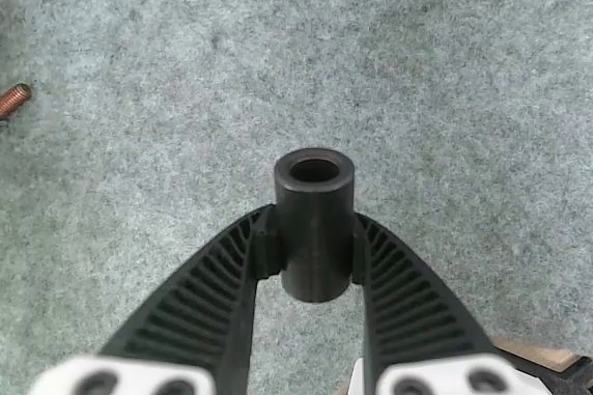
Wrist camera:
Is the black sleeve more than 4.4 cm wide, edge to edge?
No
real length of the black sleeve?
4.3 cm
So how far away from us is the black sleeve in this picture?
11.1 cm
